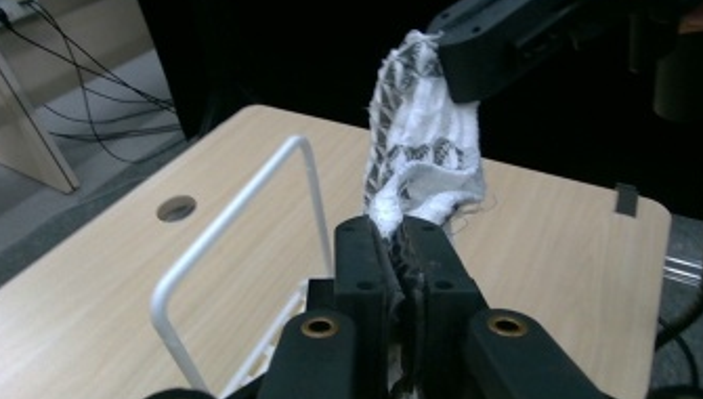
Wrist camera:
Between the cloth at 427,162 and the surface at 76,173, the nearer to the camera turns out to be the cloth at 427,162.
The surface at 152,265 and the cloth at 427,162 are 42.4 cm apart.
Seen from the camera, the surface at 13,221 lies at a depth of 153.3 cm.
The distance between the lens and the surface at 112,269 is 48.9 cm.
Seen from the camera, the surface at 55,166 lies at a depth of 157.5 cm.
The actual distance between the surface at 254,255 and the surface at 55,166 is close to 143.7 cm.
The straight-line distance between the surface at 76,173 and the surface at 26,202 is 19.7 cm.
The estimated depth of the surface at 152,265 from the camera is 48.9 cm.
